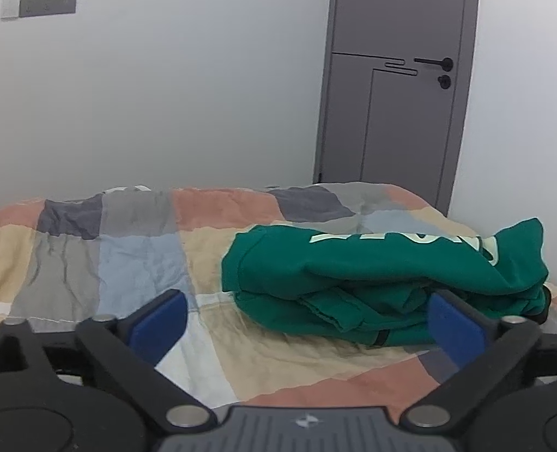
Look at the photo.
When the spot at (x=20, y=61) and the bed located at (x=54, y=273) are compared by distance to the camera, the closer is the bed located at (x=54, y=273).
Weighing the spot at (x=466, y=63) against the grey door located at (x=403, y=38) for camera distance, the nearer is the spot at (x=466, y=63).
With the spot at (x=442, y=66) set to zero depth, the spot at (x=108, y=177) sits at 0.46 m.
